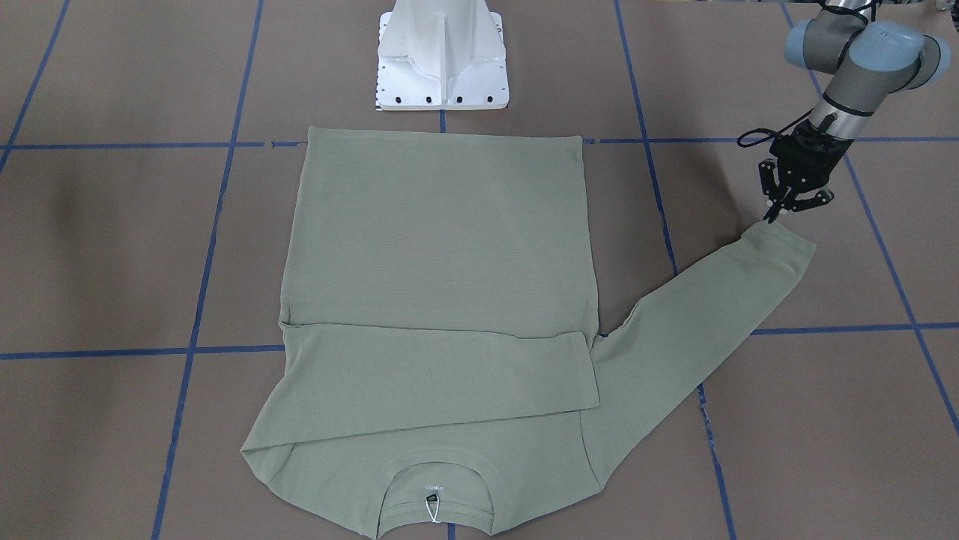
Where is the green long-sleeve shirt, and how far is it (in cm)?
(449, 372), 80.8 cm
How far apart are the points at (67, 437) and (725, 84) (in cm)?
133.2
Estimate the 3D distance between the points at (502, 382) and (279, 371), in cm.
34.5
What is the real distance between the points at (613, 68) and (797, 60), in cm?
35.1
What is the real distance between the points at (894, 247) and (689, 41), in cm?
58.4
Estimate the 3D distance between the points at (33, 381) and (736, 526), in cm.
106.0
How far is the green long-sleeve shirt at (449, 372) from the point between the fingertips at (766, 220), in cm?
63.0
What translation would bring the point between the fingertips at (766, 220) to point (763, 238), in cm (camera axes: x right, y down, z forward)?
-0.3, 3.4, 0.4
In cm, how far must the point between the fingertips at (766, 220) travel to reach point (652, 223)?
20.4
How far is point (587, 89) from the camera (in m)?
1.067
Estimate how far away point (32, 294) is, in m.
0.836
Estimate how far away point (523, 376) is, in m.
0.809
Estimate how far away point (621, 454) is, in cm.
76.8
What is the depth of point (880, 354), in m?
0.855
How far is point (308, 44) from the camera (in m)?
1.085
